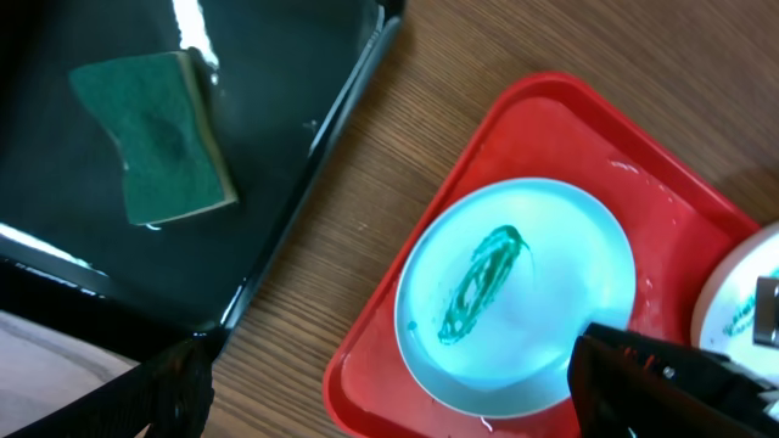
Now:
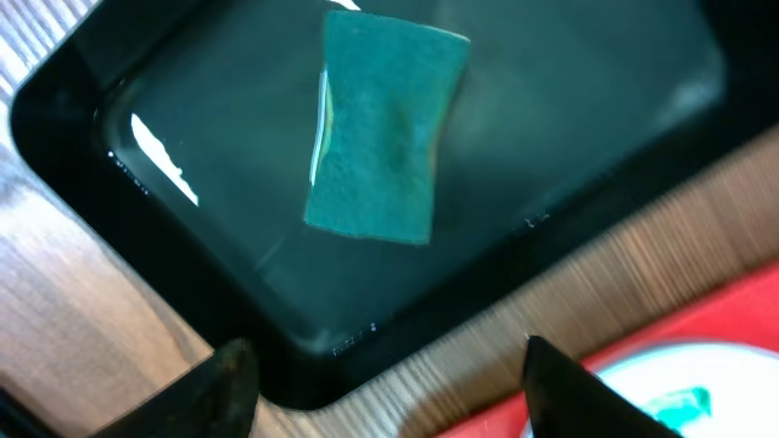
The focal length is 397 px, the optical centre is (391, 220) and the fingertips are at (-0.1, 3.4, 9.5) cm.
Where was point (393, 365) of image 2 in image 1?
[258, 305]
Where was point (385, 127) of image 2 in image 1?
[153, 134]
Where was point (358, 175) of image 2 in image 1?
[153, 175]
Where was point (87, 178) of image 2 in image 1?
out of view
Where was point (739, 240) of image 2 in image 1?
[464, 106]
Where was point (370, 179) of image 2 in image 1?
[162, 174]
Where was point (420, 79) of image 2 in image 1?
[157, 92]
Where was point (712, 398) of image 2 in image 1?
[516, 228]
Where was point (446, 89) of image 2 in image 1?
[183, 91]
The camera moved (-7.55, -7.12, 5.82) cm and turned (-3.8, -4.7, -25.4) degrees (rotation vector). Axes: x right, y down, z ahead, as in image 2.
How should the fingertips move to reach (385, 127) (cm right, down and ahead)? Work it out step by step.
Match in image 1: (153, 134)
Lens distortion: small
With the camera's turn undone = (153, 134) rotated by (3.8, 4.7, 25.4) degrees = (253, 25)
Parallax in x = 253 - 385 = -132 px
Pixels from centre = 253 - 391 = -138 px
Depth = (focal length * move right - pixels from centre * move ahead) / parallax = (397 * (-7.55) - (-138) * 5.82) / (-132) = (-2997.35 - (-803.16)) / (-132) = -2194.19 / (-132) = 16.6 cm
Right of the camera = (x - centre x) * depth / focal length = (385 - 391) * 16.6 / 397 = -0.3 cm
Down from the camera = (y - centre y) * depth / focal length = (127 - 220) * 16.6 / 397 = -3.9 cm
Offset = (right, down, depth) - fingertips = (-0.3, -3.9, 16.6) - (-0.1, 3.4, 9.5) = (-0.2, -7.3, 7.1) cm
Is that point where the fingertips would close? no
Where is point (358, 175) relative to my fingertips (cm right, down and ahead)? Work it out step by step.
Match in image 1: (153, 175)
Lens distortion: small
With the camera's turn undone = (153, 175) rotated by (3.8, 4.7, 25.4) degrees = (237, 62)
Parallax in x = 237 - 358 = -121 px
Pixels from centre = 237 - 391 = -154 px
Depth = (focal length * move right - pixels from centre * move ahead) / parallax = (397 * (-7.55) - (-154) * 5.82) / (-121) = (-2997.35 - (-896.28)) / (-121) = -2101.07 / (-121) = 17.4 cm
Right of the camera = (x - centre x) * depth / focal length = (358 - 391) * 17.4 / 397 = -1.4 cm
Down from the camera = (y - centre y) * depth / focal length = (175 - 220) * 17.4 / 397 = -2.0 cm
Offset = (right, down, depth) - fingertips = (-1.4, -2.0, 17.4) - (-0.1, 3.4, 9.5) = (-1.3, -5.4, 7.9) cm
Is that point where the fingertips would close? no
